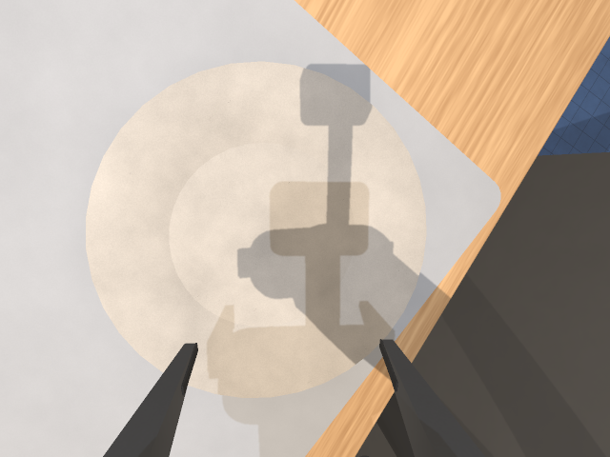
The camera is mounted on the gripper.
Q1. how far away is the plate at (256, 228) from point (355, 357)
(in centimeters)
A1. ~11.7 centimeters

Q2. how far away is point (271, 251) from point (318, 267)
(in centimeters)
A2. ~3.6 centimeters

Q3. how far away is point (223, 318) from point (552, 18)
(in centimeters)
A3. ~31.8 centimeters

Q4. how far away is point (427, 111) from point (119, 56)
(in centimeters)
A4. ~20.8 centimeters

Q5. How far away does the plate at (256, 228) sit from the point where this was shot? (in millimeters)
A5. ~256 millimeters

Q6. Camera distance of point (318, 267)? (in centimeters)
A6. ~26.9 centimeters

